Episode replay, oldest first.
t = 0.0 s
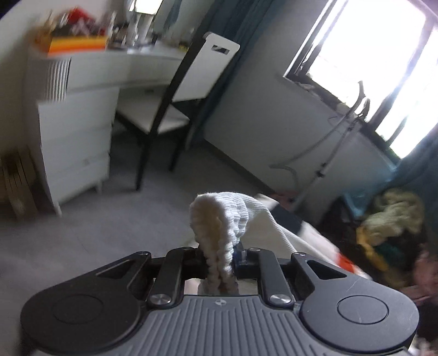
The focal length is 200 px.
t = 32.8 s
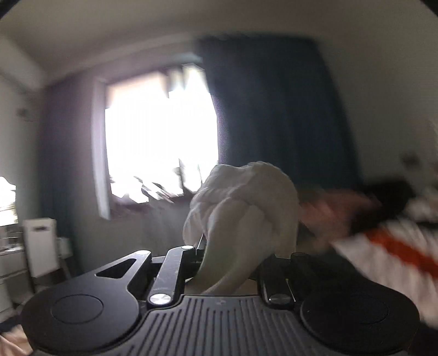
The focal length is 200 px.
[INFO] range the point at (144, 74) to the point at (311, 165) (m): 1.96
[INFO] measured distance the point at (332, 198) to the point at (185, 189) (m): 1.25
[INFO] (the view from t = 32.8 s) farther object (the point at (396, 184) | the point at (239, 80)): point at (239, 80)
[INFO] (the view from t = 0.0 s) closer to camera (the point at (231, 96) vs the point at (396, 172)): point at (396, 172)
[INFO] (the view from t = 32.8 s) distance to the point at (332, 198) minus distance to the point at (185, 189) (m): -0.61
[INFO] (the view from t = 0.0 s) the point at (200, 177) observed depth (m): 1.51
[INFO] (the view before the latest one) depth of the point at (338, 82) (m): 1.24
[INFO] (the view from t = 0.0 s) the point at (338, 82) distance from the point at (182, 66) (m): 1.22
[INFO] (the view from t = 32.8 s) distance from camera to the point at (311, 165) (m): 1.69
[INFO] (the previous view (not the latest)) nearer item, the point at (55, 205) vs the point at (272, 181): point at (55, 205)
